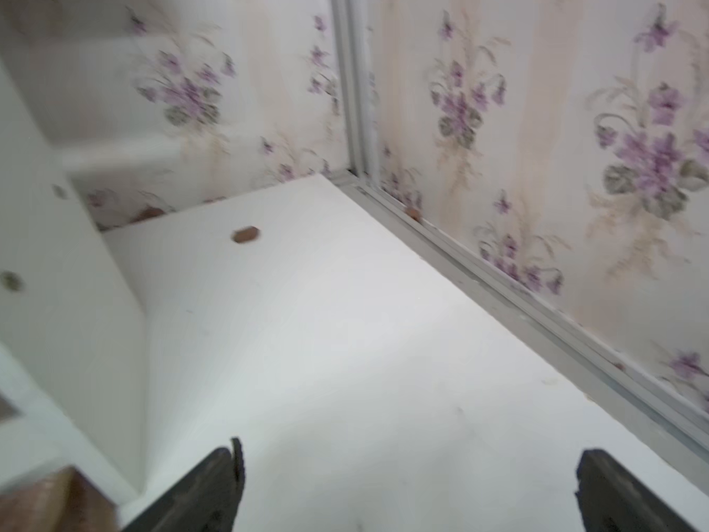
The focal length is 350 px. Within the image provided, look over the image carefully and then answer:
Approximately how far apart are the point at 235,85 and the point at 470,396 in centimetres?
47.7

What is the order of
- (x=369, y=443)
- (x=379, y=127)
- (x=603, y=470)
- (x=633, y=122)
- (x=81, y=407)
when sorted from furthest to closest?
1. (x=379, y=127)
2. (x=633, y=122)
3. (x=369, y=443)
4. (x=81, y=407)
5. (x=603, y=470)

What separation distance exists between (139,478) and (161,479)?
0.011 metres

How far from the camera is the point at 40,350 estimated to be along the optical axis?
17.6cm

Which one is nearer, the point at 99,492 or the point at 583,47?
the point at 99,492

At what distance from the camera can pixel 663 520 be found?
0.198 feet

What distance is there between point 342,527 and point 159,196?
1.560 ft

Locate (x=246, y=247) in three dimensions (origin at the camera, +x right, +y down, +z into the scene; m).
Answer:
(-0.122, -0.020, 0.435)

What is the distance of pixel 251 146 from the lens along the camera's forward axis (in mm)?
544

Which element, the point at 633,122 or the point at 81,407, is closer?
the point at 81,407

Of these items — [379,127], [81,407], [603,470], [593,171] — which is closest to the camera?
[603,470]

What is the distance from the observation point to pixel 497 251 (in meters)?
0.409

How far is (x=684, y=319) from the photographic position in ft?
0.798

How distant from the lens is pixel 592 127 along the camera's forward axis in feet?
0.874

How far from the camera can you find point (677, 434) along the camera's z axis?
0.676ft

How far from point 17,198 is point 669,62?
391 millimetres

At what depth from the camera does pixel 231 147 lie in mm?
534

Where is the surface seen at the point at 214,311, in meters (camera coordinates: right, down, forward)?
(-0.125, 0.038, 0.344)

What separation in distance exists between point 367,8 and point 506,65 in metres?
0.261

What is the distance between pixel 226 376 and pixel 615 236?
1.086ft

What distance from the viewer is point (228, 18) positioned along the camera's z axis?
470 millimetres

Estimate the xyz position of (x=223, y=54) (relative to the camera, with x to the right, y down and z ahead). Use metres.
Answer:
(-0.165, -0.254, 0.483)

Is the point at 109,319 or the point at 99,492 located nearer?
the point at 99,492
